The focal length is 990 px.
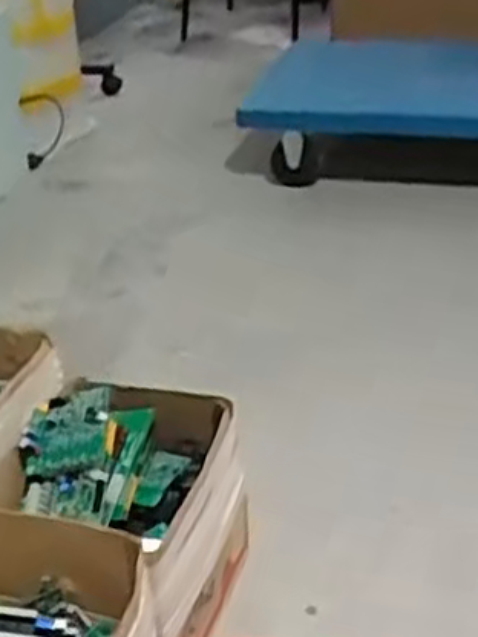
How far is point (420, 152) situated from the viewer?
2056 millimetres

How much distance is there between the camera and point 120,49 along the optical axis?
106.18 inches

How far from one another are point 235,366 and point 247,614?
0.598m

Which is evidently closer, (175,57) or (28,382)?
(28,382)

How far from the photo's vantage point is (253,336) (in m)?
1.706

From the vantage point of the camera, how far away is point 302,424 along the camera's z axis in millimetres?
1752

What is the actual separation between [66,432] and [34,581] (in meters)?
0.179

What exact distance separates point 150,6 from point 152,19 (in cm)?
4.7

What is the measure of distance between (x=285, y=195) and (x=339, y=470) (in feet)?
2.226

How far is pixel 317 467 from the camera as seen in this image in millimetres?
1760

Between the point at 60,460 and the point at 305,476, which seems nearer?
the point at 60,460

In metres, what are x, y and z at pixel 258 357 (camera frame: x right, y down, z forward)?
(0.032, 0.070, 1.748)

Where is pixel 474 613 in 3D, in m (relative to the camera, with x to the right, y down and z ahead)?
(0.294, 0.366, 1.220)

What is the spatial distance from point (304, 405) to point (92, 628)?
0.816 metres

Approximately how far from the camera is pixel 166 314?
1666mm

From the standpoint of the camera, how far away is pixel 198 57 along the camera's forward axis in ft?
9.111

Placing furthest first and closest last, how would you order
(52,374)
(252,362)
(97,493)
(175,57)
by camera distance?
(175,57) > (252,362) > (52,374) > (97,493)

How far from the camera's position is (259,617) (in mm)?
1211

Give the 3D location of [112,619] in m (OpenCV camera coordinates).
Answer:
(-0.133, 0.320, 1.015)

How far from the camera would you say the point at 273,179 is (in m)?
2.139

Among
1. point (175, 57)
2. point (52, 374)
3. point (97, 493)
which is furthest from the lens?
point (175, 57)

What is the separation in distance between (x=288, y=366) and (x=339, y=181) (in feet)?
1.680
